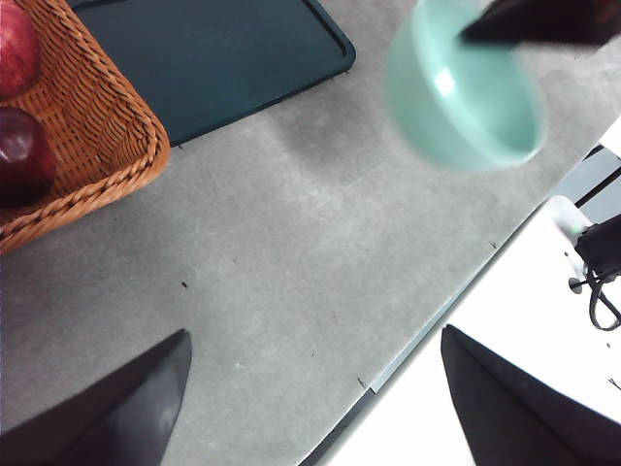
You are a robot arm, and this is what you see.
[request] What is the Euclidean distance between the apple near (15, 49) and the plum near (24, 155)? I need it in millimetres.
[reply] roughly 76mm
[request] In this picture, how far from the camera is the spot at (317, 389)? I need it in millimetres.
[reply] Approximately 343mm.
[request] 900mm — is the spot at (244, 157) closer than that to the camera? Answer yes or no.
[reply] Yes.
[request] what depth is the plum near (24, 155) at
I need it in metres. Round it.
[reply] Roughly 0.27m from the viewpoint.
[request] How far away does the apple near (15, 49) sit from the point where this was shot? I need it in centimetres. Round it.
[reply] 29cm or so.
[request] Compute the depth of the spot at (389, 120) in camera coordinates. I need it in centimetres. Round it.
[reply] 49cm, roughly.
